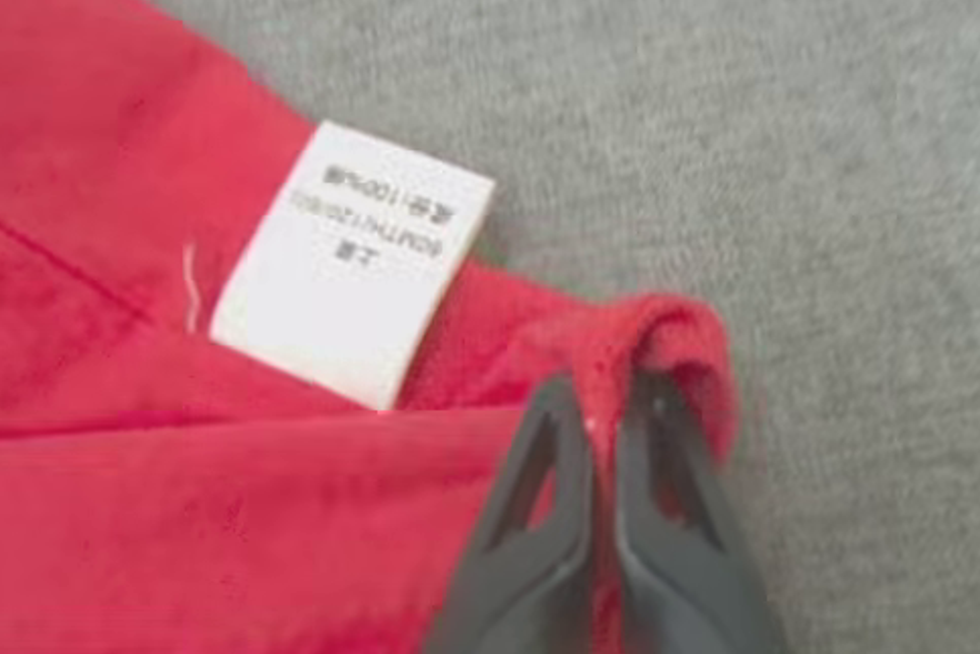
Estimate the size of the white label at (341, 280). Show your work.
Real span ≈ 3.6 cm
Edges: (294, 374), (408, 149)
Apparent span = √((408 − 294)² + (374 − 149)²) = 252 px
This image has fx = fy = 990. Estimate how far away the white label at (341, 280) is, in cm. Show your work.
Distance from the camera = focal length × real span ÷ apparent span = 990 × 3.6 ÷ 252 = 14.1 cm
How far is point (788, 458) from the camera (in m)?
0.12
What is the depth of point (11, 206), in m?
0.14
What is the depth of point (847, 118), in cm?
13.5
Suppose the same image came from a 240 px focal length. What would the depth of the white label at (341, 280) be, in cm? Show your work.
Distance from the camera = focal length × real span ÷ apparent span = 240 × 3.6 ÷ 252 = 3.4 cm
